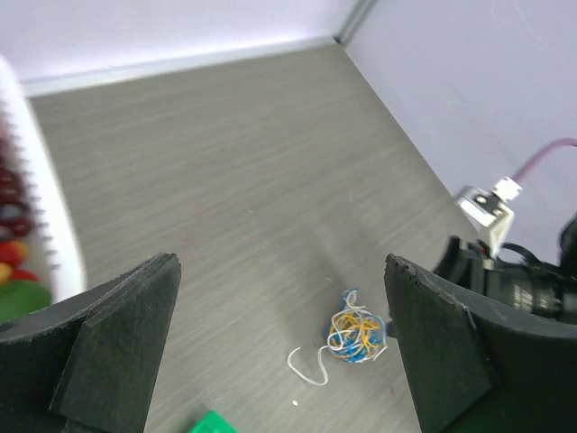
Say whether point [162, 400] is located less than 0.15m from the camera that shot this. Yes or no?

No

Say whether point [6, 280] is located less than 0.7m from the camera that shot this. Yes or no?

Yes

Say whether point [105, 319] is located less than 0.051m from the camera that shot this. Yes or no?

No

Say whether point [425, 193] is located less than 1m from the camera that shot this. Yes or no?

Yes

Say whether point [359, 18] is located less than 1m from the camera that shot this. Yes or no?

Yes

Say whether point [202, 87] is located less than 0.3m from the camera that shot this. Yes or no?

No

